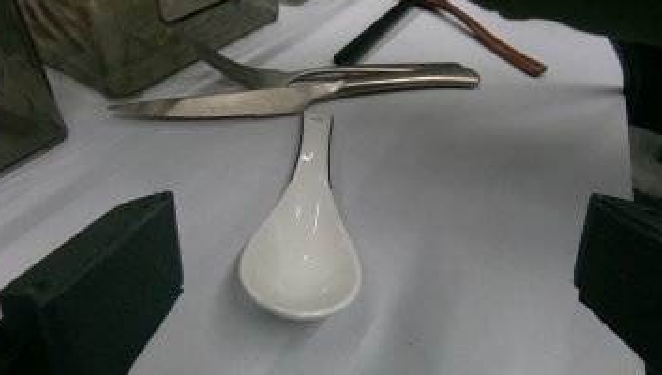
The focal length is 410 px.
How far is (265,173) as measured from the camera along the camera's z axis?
0.197 m

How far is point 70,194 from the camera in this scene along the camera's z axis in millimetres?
173

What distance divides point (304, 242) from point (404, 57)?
0.631 ft

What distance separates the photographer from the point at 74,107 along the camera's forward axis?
0.688 feet

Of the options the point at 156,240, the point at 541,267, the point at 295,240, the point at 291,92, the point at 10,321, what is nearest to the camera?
the point at 10,321

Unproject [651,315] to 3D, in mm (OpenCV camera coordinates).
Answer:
(55, 22, 69)

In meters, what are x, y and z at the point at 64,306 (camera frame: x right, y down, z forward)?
(-0.036, 0.016, 0.056)

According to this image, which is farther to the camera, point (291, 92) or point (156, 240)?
point (291, 92)

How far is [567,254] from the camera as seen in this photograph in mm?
189

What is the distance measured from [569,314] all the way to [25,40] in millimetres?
244

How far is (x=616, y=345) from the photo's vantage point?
159 mm

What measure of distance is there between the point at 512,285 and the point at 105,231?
0.521ft

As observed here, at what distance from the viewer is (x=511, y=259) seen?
18.2cm

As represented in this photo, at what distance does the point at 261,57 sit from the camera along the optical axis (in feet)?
0.879

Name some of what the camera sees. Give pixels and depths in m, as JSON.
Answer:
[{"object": "spoon", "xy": [306, 248], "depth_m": 0.157}, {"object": "knife", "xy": [227, 104], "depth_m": 0.220}]

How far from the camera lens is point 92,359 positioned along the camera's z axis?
0.062 m

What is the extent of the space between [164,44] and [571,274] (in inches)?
9.22

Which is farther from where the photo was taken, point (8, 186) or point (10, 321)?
point (8, 186)
